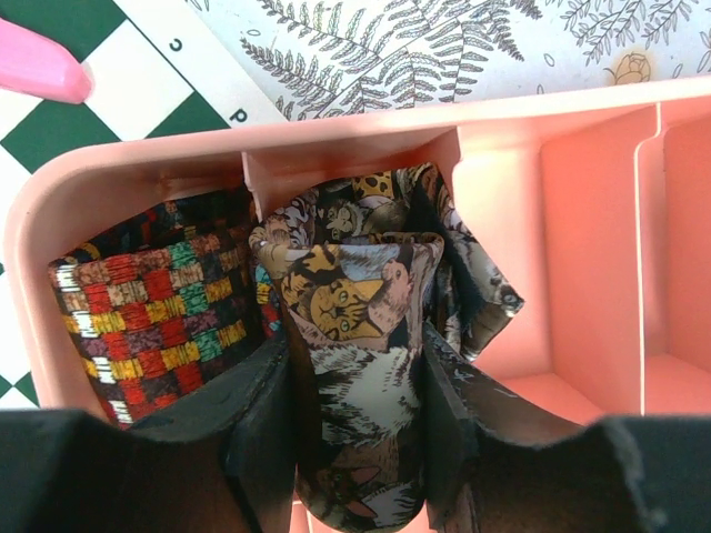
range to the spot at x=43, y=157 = 199 millimeters
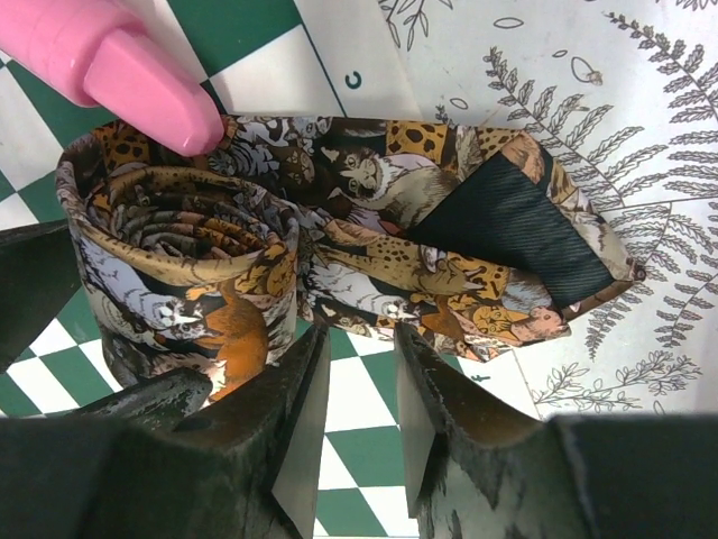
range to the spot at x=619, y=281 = 138 millimeters
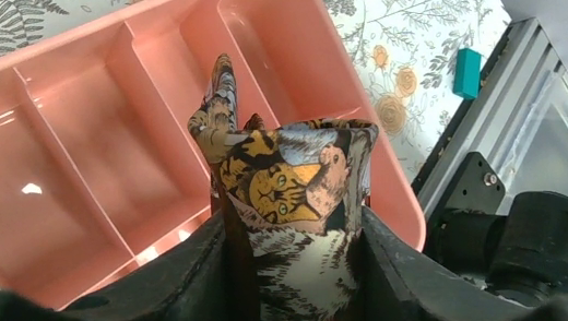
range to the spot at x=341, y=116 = 336 millimeters
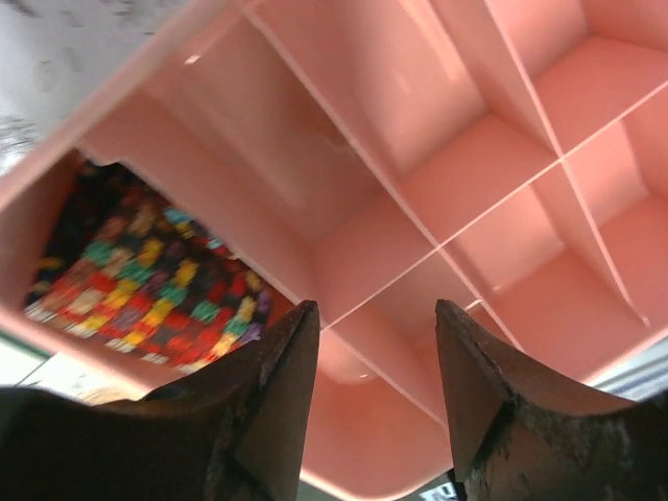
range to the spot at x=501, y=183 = 179 millimeters
